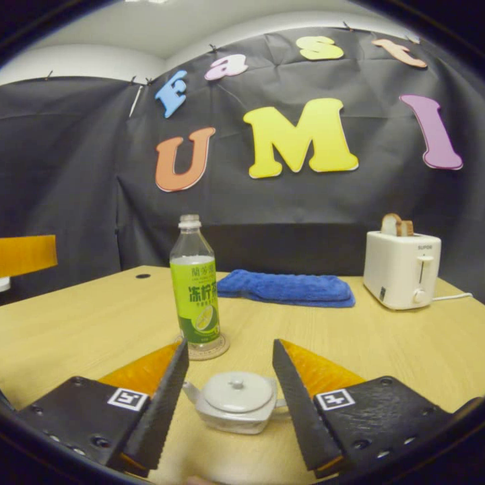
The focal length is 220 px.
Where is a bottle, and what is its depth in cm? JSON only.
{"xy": [193, 261], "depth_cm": 25.1}
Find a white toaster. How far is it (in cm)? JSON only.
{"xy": [403, 256], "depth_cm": 29.6}
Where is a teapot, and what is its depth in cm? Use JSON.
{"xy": [235, 403], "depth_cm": 10.5}
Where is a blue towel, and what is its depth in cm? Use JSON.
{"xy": [307, 290], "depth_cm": 44.5}
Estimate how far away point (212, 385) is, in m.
0.126
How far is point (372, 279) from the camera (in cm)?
42.6
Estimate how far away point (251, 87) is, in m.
0.638
